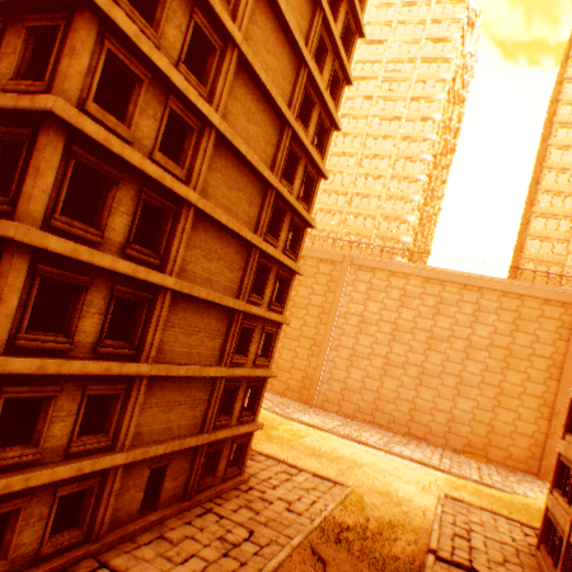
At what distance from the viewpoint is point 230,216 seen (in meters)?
17.6

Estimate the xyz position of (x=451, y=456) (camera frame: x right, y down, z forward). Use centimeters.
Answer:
(1605, 1653, 3663)

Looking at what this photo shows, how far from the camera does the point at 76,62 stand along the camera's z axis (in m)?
10.9

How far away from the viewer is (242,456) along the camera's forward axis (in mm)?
22194

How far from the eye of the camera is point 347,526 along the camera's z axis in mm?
17953

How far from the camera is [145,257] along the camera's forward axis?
44.9ft

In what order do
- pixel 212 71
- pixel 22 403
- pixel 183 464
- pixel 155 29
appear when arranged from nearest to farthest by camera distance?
pixel 155 29 → pixel 212 71 → pixel 22 403 → pixel 183 464

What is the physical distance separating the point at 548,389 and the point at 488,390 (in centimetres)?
550

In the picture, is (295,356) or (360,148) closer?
(295,356)

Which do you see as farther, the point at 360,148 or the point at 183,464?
the point at 360,148

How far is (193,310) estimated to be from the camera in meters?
16.5

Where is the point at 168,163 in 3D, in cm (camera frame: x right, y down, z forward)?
(-372, -388, 1397)

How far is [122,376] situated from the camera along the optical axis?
13799 millimetres

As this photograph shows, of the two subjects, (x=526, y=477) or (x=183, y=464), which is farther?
(x=526, y=477)

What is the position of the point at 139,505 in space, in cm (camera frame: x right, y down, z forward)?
(-562, 852, 1550)

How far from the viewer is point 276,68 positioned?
1871 cm

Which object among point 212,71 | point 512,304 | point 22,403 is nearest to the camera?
point 212,71

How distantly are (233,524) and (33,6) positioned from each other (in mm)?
18943

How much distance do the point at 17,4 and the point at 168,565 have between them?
17.2 m

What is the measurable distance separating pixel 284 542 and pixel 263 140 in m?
17.6

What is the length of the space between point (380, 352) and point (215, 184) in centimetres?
3367

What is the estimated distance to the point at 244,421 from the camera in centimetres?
2189

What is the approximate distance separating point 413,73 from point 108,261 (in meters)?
61.9
